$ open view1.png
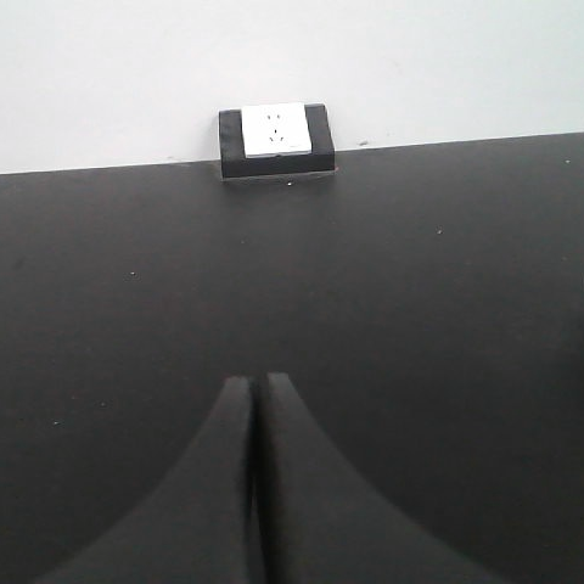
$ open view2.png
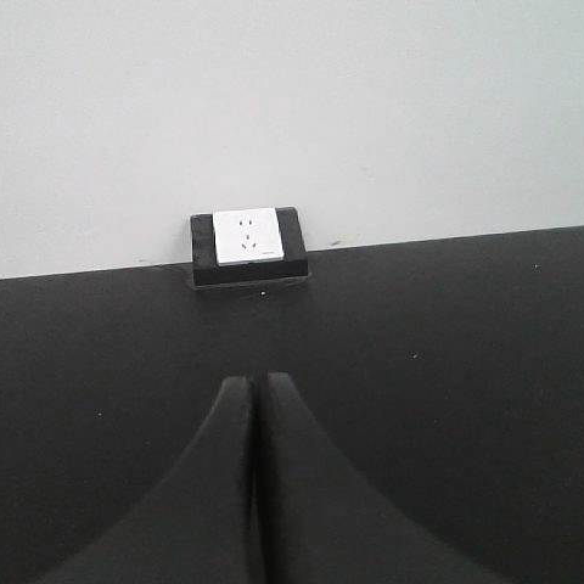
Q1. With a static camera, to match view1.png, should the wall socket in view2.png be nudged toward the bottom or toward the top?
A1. Toward the top

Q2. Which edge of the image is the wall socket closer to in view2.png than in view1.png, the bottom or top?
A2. Bottom

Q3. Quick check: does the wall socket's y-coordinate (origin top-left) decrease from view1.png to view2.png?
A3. No

